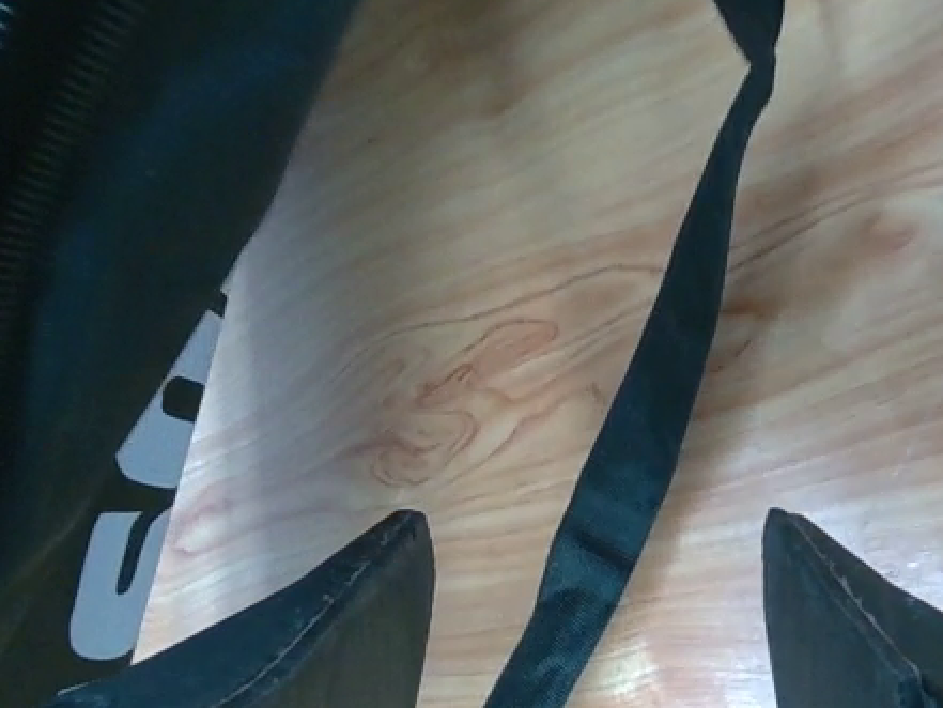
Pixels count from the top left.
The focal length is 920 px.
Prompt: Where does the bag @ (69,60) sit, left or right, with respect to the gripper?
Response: left

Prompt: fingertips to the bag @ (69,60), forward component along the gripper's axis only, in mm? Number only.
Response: 15

